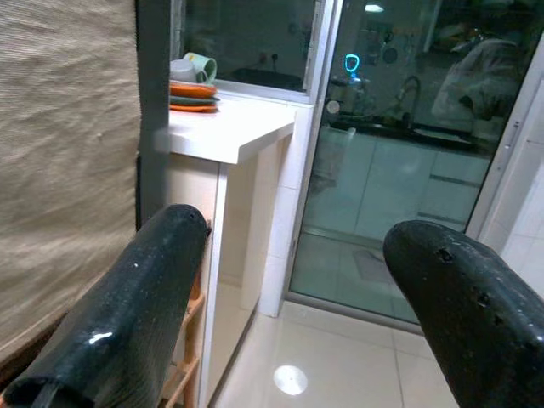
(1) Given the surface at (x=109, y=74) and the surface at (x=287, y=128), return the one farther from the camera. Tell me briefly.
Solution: the surface at (x=287, y=128)
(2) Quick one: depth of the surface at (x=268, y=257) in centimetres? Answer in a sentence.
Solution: It's roughly 113.4 cm from the lens.
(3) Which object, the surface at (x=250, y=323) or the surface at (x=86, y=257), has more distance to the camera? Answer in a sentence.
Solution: The surface at (x=250, y=323) is further away.
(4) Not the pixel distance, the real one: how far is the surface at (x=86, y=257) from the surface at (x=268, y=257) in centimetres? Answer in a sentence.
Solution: The distance is about 81.0 cm.
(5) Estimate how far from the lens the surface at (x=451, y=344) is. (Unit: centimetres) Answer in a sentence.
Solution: I'd estimate 7.4 cm.
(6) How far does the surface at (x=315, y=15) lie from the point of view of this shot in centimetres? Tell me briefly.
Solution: Depth: 97.6 cm.
